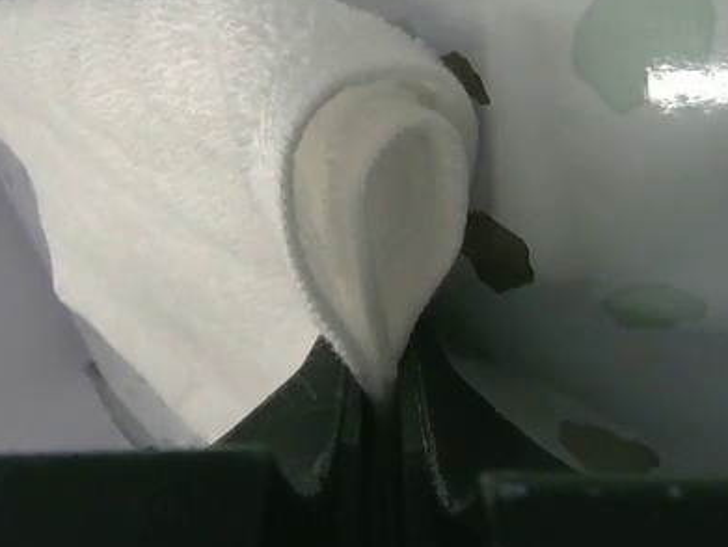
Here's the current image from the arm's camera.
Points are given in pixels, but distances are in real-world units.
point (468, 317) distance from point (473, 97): 0.044 meters
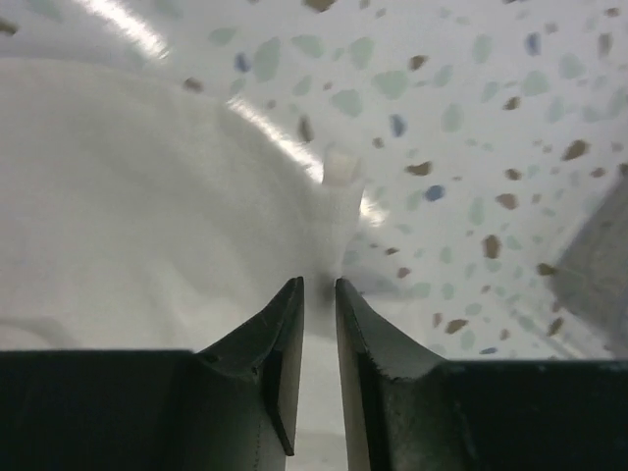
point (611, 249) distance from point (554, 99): 0.150 meters
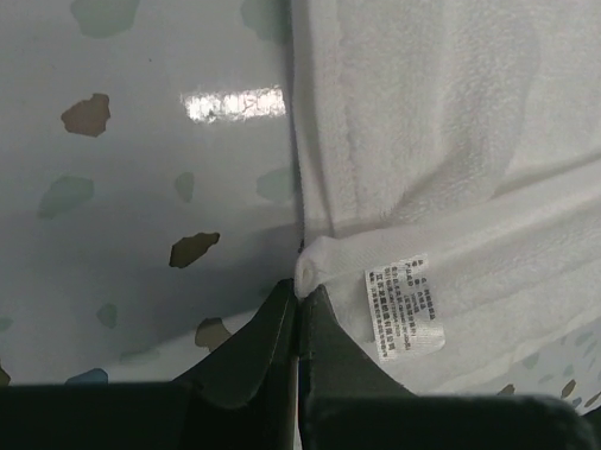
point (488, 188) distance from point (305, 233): 0.072 meters
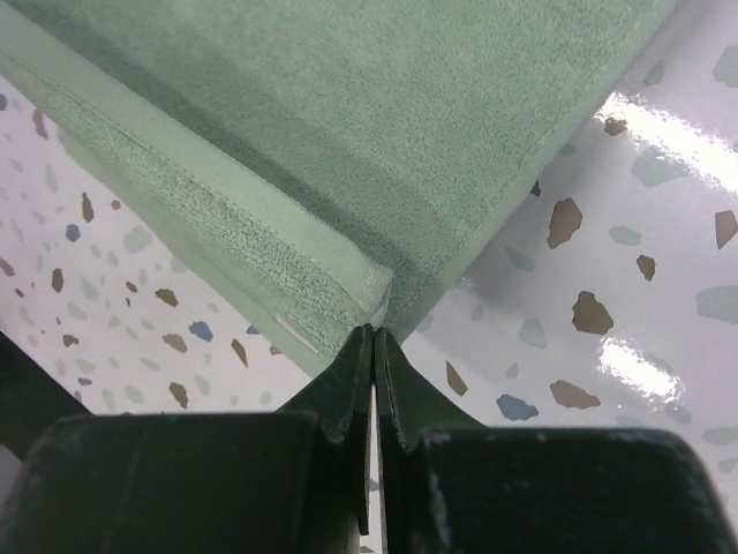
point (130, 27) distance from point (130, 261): 0.142 meters
